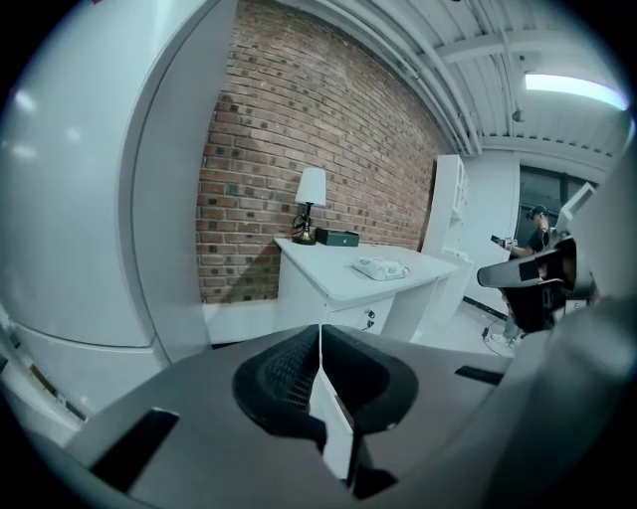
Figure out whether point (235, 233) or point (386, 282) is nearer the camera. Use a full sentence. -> Of point (235, 233) and point (386, 282), the one nearer the lens is point (386, 282).
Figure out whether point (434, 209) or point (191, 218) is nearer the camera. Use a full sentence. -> Of point (434, 209) and point (191, 218), the one nearer the lens is point (191, 218).
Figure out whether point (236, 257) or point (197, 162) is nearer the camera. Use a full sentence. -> Of point (236, 257) and point (197, 162), the one nearer the lens is point (197, 162).
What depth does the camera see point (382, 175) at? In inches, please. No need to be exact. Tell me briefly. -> The image puts point (382, 175) at a depth of 46 inches.
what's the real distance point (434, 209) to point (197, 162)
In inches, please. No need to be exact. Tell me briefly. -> distance from point (434, 209) to point (197, 162) is roughly 89 inches
